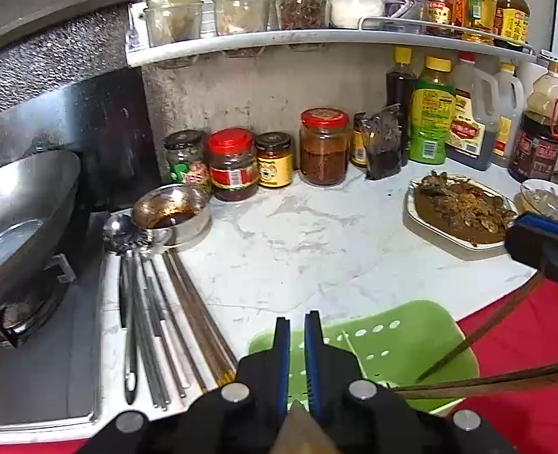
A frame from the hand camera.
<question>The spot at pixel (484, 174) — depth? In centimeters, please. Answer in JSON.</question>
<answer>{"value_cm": 66}</answer>
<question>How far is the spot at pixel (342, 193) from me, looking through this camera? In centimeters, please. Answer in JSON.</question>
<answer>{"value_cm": 60}</answer>
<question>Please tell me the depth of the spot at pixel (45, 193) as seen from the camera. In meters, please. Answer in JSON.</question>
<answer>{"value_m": 0.45}</answer>
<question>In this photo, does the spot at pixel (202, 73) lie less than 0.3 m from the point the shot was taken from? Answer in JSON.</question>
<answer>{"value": false}</answer>
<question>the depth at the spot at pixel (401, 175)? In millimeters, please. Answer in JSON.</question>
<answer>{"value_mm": 653}</answer>
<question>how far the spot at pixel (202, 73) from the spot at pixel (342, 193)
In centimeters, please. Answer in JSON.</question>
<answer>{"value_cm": 33}</answer>
